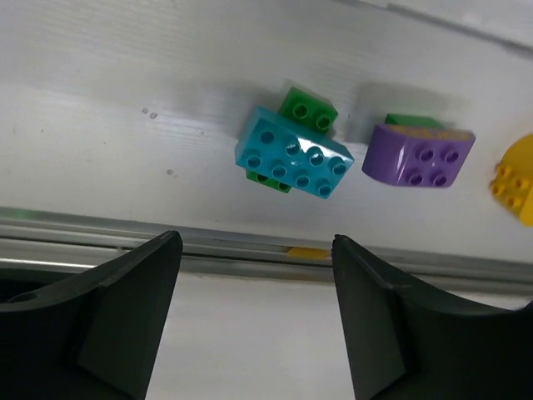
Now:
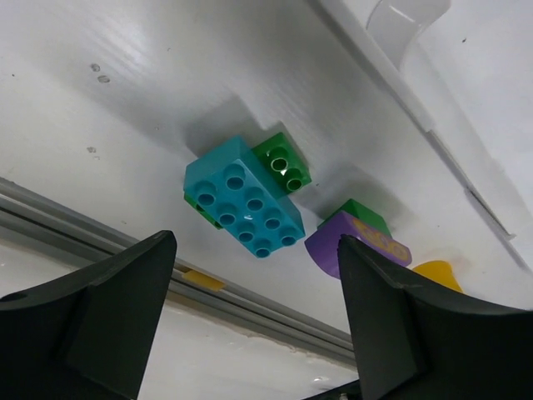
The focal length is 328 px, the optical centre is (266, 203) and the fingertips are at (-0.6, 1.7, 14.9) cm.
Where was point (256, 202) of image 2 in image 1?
[294, 148]
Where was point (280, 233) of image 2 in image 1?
[329, 166]
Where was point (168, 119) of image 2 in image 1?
[206, 121]
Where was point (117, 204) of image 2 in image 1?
[205, 207]
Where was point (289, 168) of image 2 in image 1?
[313, 112]
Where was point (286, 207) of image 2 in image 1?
[324, 143]
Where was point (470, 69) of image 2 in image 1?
out of view
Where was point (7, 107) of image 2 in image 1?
[110, 167]
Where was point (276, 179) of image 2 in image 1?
[307, 126]
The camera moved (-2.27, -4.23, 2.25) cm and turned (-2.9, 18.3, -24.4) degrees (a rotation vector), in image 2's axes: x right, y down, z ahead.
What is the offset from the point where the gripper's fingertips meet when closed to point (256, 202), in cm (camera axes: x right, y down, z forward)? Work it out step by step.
Same point in image 1: (294, 148)
Lens distortion: small
With the camera's turn undone = (294, 148) rotated by (2.9, -18.3, 24.4) degrees = (215, 125)
Parallax in y = 125 - 202 = -77 px
Pixels from centre = 125 - 203 = -78 px
Depth = (focal length * move down - pixels from centre * move ahead) / parallax = (328 * (-4.23) - (-78) * 2.25) / (-77) = (-1387.44 - (-175.5)) / (-77) = -1211.94 / (-77) = 15.7 cm
Right of the camera = (x - centre x) * depth / focal length = (256 - 266) * 15.7 / 328 = -0.5 cm
Down from the camera = (y - centre y) * depth / focal length = (202 - 203) * 15.7 / 328 = 0.0 cm
From the fingertips = (right, down, depth) - fingertips = (-0.5, 0.0, 15.7) - (-0.6, 1.7, 14.9) = (0.1, -1.7, 0.8) cm
If I closed now, would that point be between the fingertips? no
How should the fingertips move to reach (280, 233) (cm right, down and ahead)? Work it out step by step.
Same point in image 1: (329, 166)
Lens distortion: small
With the camera's turn undone = (329, 166) rotated by (2.9, -18.3, 24.4) degrees = (240, 157)
Parallax in y = 157 - 233 = -76 px
Pixels from centre = 157 - 203 = -46 px
Depth = (focal length * move down - pixels from centre * move ahead) / parallax = (328 * (-4.23) - (-46) * 2.25) / (-76) = (-1387.44 - (-103.5)) / (-76) = -1283.94 / (-76) = 16.9 cm
Right of the camera = (x - centre x) * depth / focal length = (280 - 266) * 16.9 / 328 = 0.7 cm
Down from the camera = (y - centre y) * depth / focal length = (233 - 203) * 16.9 / 328 = 1.5 cm
From the fingertips = (right, down, depth) - fingertips = (0.7, 1.5, 16.9) - (-0.6, 1.7, 14.9) = (1.3, -0.2, 2.0) cm
If I closed now, would that point be between the fingertips? maybe
